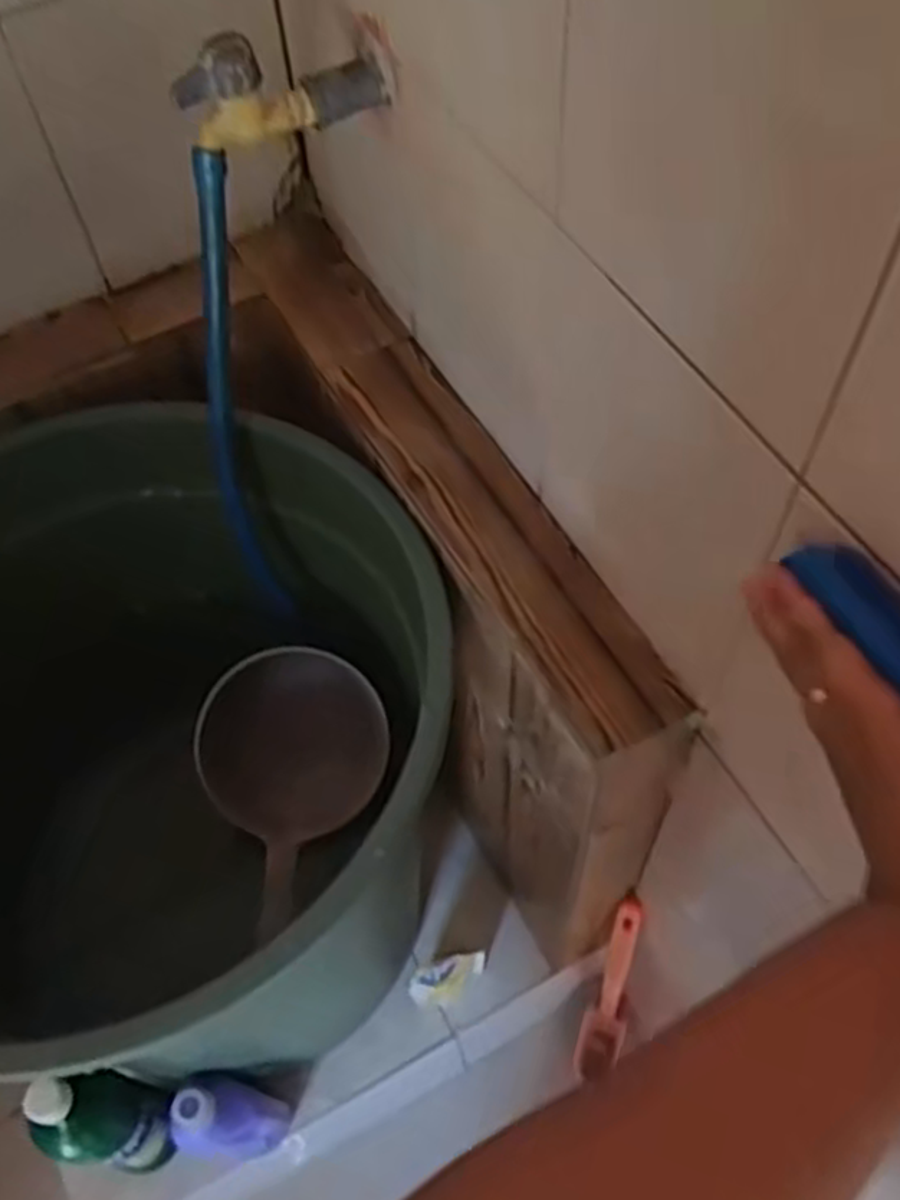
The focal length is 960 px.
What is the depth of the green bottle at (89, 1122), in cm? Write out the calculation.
Edges: (21, 1109), (170, 1129)
True size ≈ 13.2 cm
Apparent size = √((170 − 21)² + (1129 − 1109)²) = 150 px
Depth = focal length × true size / apparent size = 960 × 13.2 / 150 = 84.5 cm
